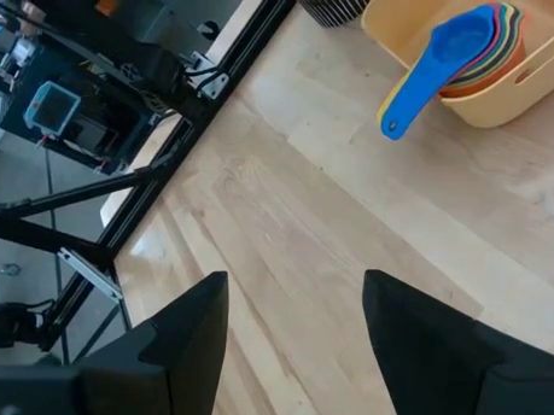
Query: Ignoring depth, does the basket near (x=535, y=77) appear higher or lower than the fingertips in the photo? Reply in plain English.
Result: In the photo, the basket near (x=535, y=77) appears higher than the fingertips.
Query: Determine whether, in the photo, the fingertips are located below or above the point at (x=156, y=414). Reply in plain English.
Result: In the photo, the fingertips are above the point at (x=156, y=414).
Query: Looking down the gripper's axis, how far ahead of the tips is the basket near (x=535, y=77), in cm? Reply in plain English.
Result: The approach-axis offset between the TCP and the basket near (x=535, y=77) is 24.2 cm.
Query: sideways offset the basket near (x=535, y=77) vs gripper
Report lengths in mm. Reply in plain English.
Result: The sideways correction needed to align the end effector with the basket near (x=535, y=77) is 219 mm to the right.
